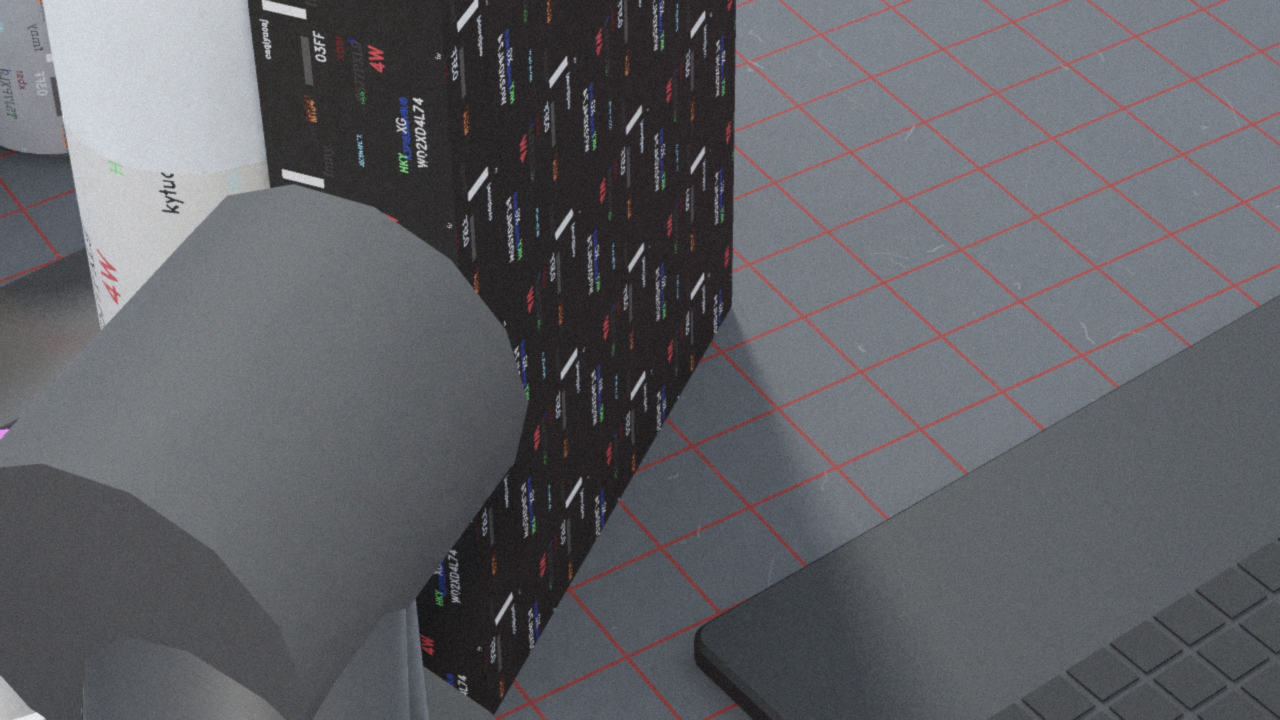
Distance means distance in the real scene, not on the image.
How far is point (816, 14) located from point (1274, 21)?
18.8cm
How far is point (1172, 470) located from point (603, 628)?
20.0cm
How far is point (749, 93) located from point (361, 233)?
55.6cm
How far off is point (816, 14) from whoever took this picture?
118.9cm
